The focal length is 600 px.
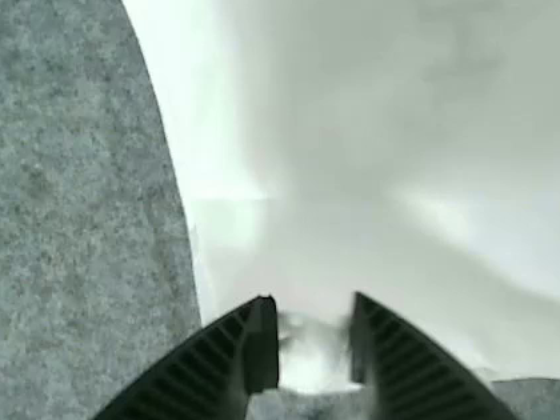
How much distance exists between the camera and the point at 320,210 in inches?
6.12

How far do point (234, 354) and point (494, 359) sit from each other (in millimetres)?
87

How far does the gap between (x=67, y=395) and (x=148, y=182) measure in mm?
75

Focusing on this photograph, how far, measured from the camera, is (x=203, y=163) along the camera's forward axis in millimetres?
156

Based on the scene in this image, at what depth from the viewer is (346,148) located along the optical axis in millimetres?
155

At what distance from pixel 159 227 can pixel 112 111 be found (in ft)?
0.109

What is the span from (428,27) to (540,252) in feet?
0.215

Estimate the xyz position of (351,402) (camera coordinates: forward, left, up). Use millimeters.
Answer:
(181, -22, -58)

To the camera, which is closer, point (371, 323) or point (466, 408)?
point (466, 408)

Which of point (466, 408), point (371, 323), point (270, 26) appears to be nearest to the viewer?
point (466, 408)

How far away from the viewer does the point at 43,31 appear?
0.151 metres

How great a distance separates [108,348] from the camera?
0.182 m

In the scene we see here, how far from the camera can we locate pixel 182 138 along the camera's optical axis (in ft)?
0.517

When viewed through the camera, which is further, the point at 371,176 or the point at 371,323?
the point at 371,176

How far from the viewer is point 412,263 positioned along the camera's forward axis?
157 mm

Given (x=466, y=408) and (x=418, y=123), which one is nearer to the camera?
(x=466, y=408)

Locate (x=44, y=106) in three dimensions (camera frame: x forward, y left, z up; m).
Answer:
(0.158, 0.060, 0.026)

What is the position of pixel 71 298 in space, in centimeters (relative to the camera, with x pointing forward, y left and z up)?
(17.7, 6.0, -2.5)

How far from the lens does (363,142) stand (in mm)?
155

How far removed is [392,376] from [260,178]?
0.221 ft

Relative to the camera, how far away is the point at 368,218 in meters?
0.155

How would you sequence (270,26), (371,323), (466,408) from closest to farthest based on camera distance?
1. (466,408)
2. (371,323)
3. (270,26)
